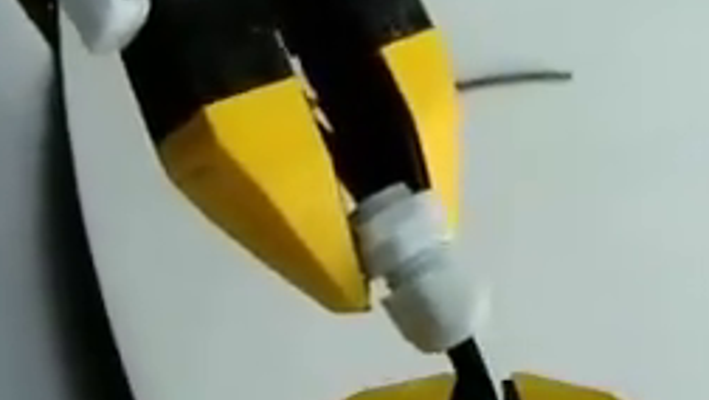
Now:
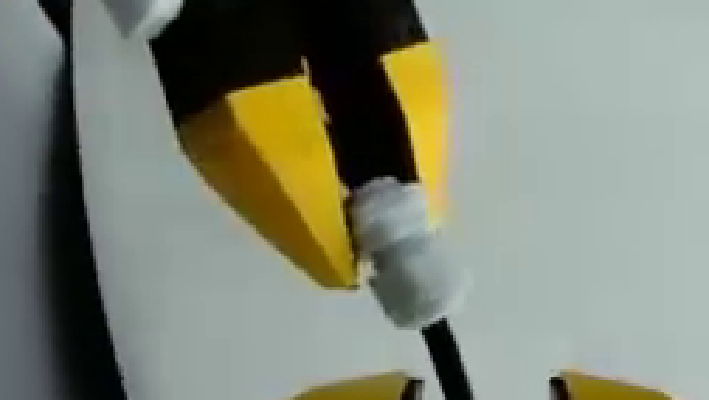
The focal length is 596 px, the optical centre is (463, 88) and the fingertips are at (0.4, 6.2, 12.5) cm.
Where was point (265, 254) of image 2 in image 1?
[265, 278]
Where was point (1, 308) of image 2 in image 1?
[5, 322]
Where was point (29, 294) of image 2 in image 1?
[33, 304]
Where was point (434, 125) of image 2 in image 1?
[444, 122]
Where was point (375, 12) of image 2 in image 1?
[373, 0]
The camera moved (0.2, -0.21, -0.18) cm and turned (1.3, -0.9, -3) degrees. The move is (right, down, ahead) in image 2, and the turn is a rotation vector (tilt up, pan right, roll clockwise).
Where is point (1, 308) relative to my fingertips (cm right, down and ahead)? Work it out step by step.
Same point in image 1: (5, 322)
Lens distortion: too large to triangulate
Depth by eye ≈ 20.4 cm
Right of the camera ≈ -21.8 cm
Down from the camera ≈ 10.4 cm
Offset = (right, down, depth) − fingertips = (-21.8, 10.4, 20.4) − (0.4, 6.2, 12.5) = (-22.2, 4.2, 7.9) cm
Would the fingertips close on that exact spot? no
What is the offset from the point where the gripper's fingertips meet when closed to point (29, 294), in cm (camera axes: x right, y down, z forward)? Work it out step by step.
Same point in image 1: (33, 304)
Lens distortion: too large to triangulate
Depth by eye ≈ 22.4 cm
Right of the camera ≈ -21.5 cm
Down from the camera ≈ 10.2 cm
Offset = (right, down, depth) − fingertips = (-21.5, 10.2, 22.4) − (0.4, 6.2, 12.5) = (-21.9, 4.0, 9.9) cm
Would the fingertips close on that exact spot? no
